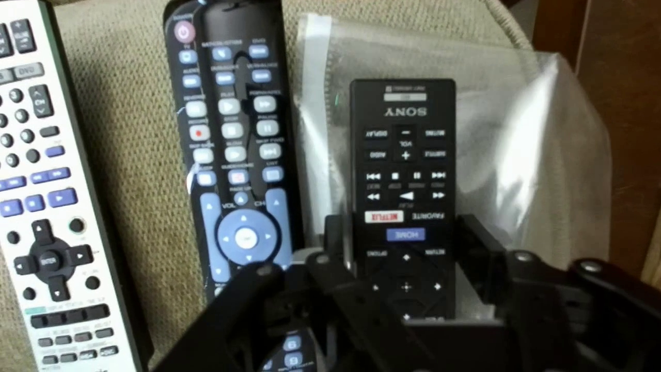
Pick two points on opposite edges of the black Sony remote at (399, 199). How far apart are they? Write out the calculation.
Real size ≈ 4.4 cm
Edge pixels: (350, 199), (455, 199)
Size in the image = 455 - 350 = 105 px
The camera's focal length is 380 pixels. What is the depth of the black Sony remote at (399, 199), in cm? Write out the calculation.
Depth = focal length × real size / size in the image = 380 × 4.4 / 105 = 15.9 cm
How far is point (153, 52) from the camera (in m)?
0.200
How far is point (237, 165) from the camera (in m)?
0.158
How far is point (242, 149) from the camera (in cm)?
15.6
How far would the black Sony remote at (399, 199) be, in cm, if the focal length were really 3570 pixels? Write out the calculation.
Depth = focal length × real size / size in the image = 3570 × 4.4 / 105 = 149.6 cm
